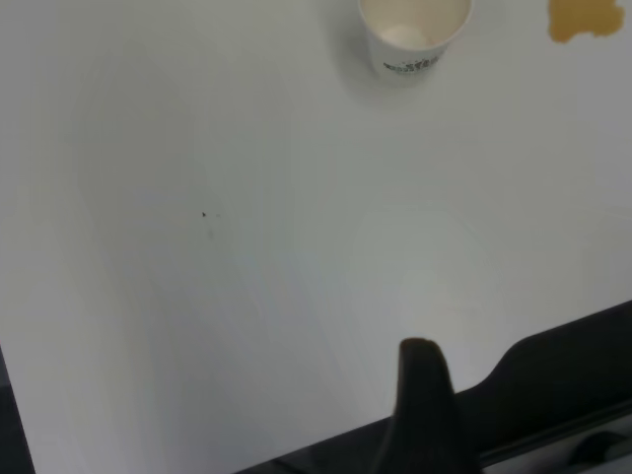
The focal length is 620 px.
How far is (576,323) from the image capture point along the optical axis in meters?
0.562

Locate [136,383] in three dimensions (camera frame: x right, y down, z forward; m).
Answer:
(-0.164, 0.134, 0.573)

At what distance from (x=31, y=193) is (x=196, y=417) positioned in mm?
265

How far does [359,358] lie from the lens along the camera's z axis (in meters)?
0.565

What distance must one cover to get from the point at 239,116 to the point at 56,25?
0.206m

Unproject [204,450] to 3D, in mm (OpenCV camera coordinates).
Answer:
(-100, 191, 561)

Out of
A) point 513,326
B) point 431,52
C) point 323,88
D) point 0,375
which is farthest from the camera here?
point 0,375

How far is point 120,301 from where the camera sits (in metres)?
0.585

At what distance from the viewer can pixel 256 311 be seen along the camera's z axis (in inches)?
22.69

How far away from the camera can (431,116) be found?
59.2cm

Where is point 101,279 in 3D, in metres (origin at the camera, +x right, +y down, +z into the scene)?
(-0.201, 0.040, 0.589)

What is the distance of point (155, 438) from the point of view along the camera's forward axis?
1.853ft

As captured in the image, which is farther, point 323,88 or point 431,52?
point 323,88

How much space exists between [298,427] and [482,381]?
0.170m

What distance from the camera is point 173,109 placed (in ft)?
1.993

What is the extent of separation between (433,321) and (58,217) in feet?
1.202

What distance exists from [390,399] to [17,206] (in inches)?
15.54

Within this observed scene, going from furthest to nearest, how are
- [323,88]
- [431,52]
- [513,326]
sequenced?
[323,88] → [513,326] → [431,52]

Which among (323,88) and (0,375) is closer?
(323,88)

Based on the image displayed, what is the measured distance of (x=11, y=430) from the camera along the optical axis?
1352 millimetres

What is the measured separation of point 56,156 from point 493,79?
0.425m

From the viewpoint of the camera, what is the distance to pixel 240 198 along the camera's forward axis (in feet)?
1.943
